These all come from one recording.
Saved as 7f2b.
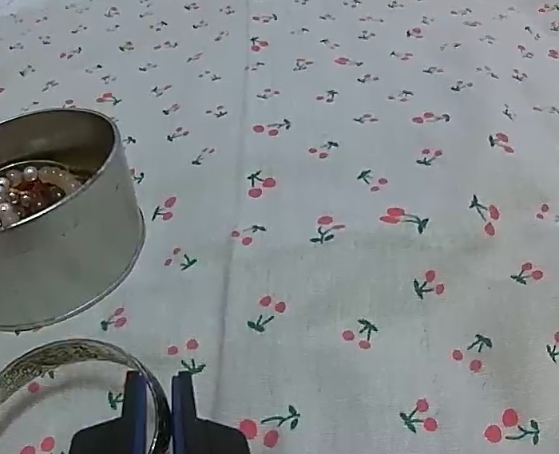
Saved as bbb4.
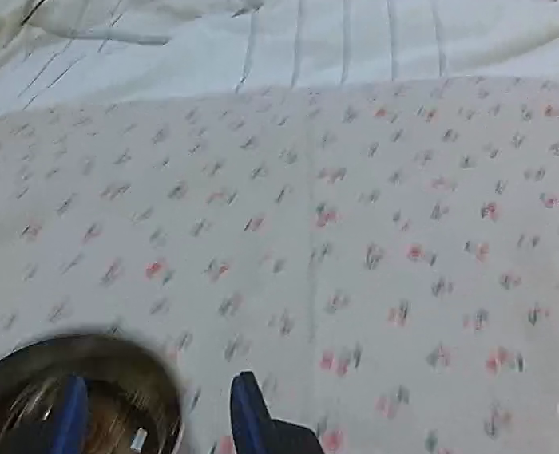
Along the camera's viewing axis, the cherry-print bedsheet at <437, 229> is 11.3 in out.
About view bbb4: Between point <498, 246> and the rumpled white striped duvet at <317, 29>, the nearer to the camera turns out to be point <498, 246>.
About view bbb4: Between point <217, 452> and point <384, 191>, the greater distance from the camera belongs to point <384, 191>.
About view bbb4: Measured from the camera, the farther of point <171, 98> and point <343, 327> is point <171, 98>.
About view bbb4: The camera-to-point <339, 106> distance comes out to 15.5 in.
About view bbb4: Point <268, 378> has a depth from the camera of 8.5 in.
